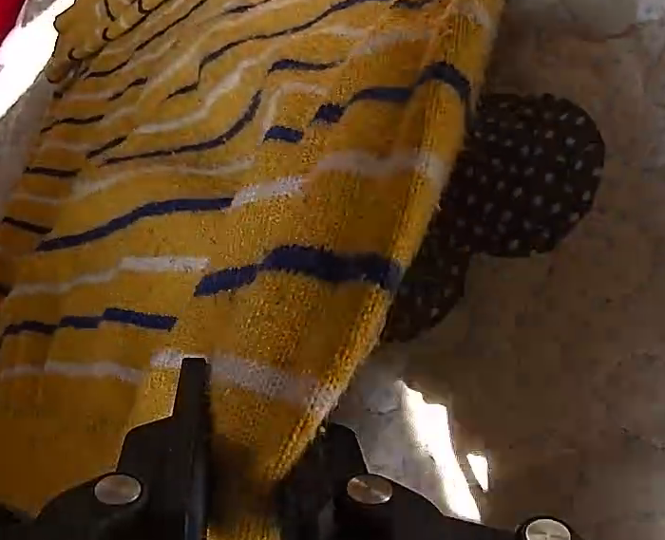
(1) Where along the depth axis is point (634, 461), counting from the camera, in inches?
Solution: 3.7 in
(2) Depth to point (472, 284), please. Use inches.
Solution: 5.1 in
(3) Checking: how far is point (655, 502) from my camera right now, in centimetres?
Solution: 8.9 cm
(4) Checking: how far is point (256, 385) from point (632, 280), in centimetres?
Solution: 7.6 cm
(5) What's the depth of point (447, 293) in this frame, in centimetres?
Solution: 13.2 cm
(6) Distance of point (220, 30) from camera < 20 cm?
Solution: no
